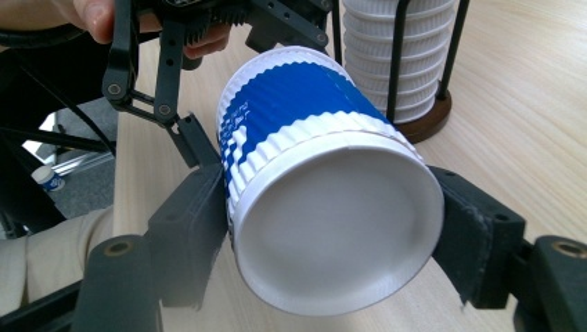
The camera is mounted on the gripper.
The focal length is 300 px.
1. Pick the farther one: the spot at pixel [215, 57] or the spot at pixel [355, 184]. Reply in plain English.
The farther one is the spot at pixel [215, 57].
2. Depth-wise, which is further back, the spot at pixel [47, 275] or the spot at pixel [46, 166]? Reply in plain English.
The more distant is the spot at pixel [46, 166].
3. the depth at the spot at pixel [100, 21]? Measure in cm. Reply in plain English.
Estimated at 14.9 centimetres.
4. I want to know how far the spot at pixel [363, 292] is from the camera. Measure in cm. Reply in plain English.
It's 8.7 centimetres away.
5. Determine whether the spot at pixel [260, 288] is located at a distance greater than 4 centimetres from the camera. (yes/no)
Yes.
6. how far the spot at pixel [47, 275] from the spot at pixel [363, 292]
Measure in cm. Reply in plain English.
Around 35.8 centimetres, point to point.
